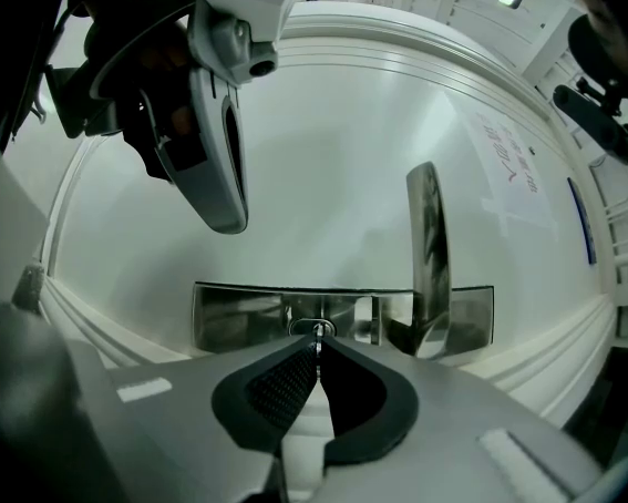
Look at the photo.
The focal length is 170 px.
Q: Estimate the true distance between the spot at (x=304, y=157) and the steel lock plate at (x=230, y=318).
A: The 3D distance between the spot at (x=304, y=157) and the steel lock plate at (x=230, y=318) comes to 0.187 metres.
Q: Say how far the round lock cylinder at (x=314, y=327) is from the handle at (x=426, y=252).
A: The straight-line distance between the round lock cylinder at (x=314, y=327) and the handle at (x=426, y=252) is 0.103 metres.
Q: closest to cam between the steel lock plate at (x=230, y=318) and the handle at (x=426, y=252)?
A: Comparing the steel lock plate at (x=230, y=318) with the handle at (x=426, y=252), the nearer to the camera is the handle.
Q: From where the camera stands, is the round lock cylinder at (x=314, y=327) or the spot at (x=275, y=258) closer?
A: Out of the round lock cylinder at (x=314, y=327) and the spot at (x=275, y=258), closest to the camera is the round lock cylinder at (x=314, y=327).
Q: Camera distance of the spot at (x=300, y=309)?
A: The spot at (x=300, y=309) has a depth from the camera of 0.138 metres.
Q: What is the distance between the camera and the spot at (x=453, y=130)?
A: The camera is separated from the spot at (x=453, y=130) by 0.183 metres.
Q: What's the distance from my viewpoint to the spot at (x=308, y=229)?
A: Relative to the camera, the spot at (x=308, y=229) sits at a depth of 0.163 metres.
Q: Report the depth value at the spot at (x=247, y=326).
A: The camera's distance to the spot at (x=247, y=326) comes out to 0.139 metres.
